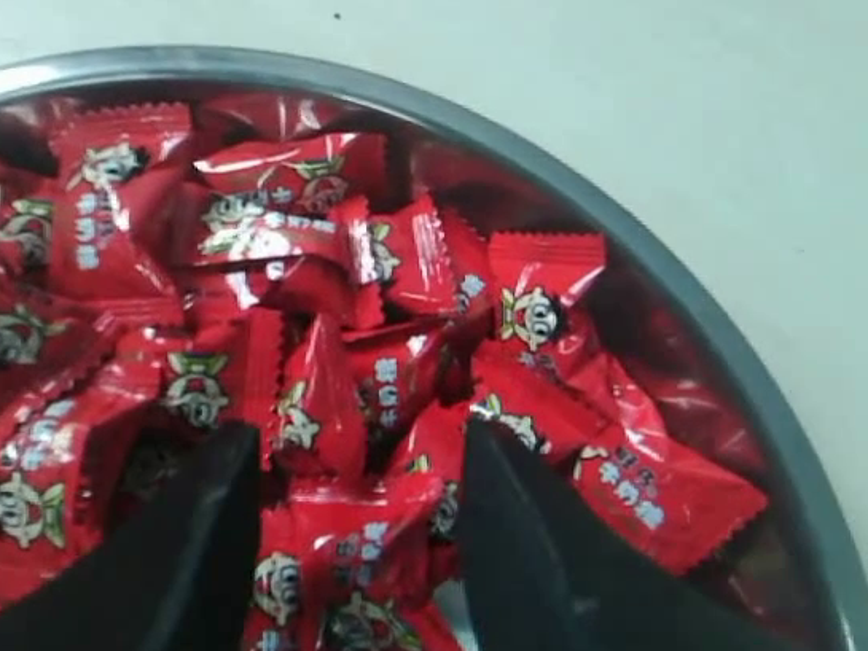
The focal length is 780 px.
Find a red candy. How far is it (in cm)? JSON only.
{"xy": [316, 432], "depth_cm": 14.1}
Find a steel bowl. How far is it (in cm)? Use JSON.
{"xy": [790, 570], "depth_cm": 14.1}
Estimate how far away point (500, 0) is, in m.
0.226
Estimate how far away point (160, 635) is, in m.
0.064
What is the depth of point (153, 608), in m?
0.069
